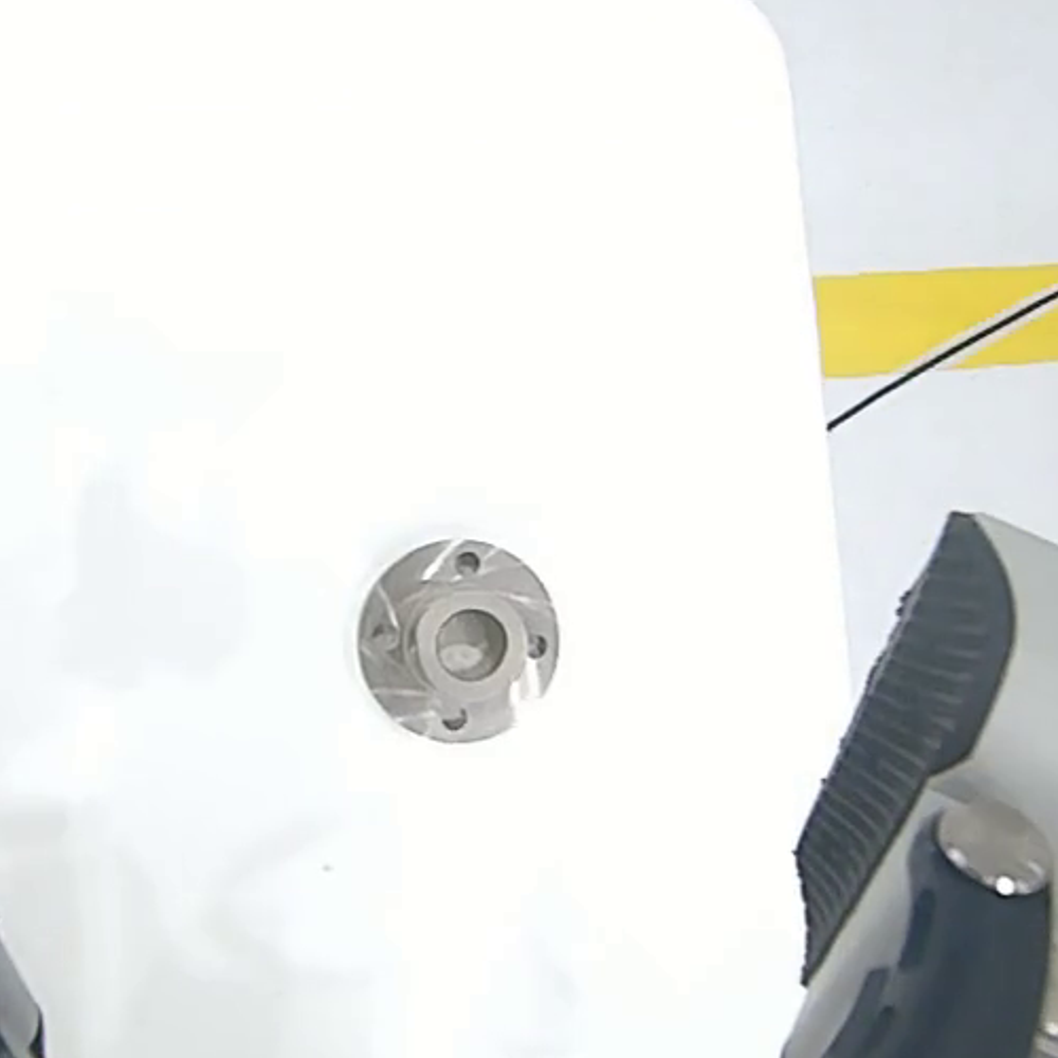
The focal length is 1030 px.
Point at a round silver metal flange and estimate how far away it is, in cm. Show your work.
Position in the image: (453, 629)
Edge pixels: (458, 540), (458, 741)
Apparent span = 741 - 540 = 201 px
Actual span ≈ 5.5 cm
Depth = focal length * actual span / apparent span = 1030 * 5.5 / 201 = 28.2 cm
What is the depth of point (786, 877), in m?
0.299
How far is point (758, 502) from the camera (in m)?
0.304
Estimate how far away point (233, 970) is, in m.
0.272
